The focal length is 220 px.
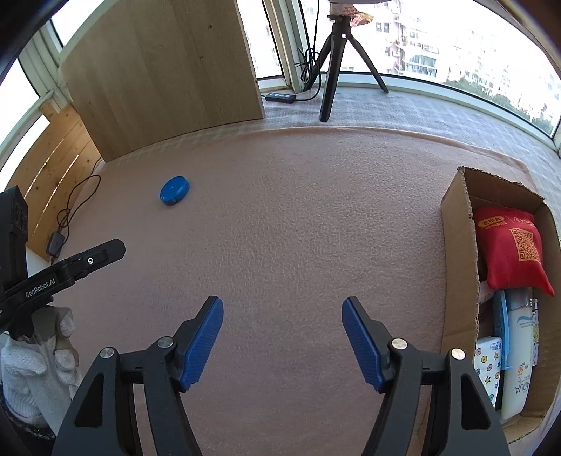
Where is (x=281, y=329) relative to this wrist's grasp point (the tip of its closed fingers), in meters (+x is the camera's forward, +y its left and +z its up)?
(0.057, 0.001, -0.042)

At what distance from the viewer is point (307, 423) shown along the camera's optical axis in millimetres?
140

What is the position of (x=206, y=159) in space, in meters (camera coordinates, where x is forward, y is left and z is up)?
(0.328, 0.125, 0.141)

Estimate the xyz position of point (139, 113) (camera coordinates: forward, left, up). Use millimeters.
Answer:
(353, 331, 302)

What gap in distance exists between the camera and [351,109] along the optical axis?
32.2 cm

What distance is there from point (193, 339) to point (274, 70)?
533 millimetres

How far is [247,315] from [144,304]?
0.145 metres

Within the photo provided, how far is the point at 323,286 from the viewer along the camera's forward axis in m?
0.197

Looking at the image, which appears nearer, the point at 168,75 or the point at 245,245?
the point at 245,245

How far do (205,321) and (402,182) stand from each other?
10.05 inches

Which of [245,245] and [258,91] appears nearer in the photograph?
[245,245]

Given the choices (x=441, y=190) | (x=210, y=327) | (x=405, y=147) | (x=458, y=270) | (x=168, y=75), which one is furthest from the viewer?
(x=168, y=75)

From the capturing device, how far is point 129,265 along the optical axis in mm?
263

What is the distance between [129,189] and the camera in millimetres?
357

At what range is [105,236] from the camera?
31.3 cm

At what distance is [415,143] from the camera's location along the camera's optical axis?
0.254m

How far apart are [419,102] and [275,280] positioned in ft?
1.467

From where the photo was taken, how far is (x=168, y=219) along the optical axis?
0.282m

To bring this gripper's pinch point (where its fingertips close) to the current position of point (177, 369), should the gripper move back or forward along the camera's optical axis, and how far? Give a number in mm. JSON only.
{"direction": "back", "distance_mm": 68}

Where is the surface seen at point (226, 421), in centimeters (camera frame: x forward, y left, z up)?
(15.1, 5.3, -17.2)

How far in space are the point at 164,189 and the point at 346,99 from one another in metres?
0.370

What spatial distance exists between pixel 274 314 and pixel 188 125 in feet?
1.356

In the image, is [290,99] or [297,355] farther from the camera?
[290,99]

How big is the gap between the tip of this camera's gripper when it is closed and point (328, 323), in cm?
7.4

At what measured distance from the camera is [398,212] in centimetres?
21.2

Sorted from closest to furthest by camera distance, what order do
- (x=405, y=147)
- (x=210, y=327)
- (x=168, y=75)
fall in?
(x=210, y=327)
(x=405, y=147)
(x=168, y=75)

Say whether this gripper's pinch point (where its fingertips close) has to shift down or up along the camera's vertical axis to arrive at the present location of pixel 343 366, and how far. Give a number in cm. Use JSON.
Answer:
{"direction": "down", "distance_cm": 7.0}
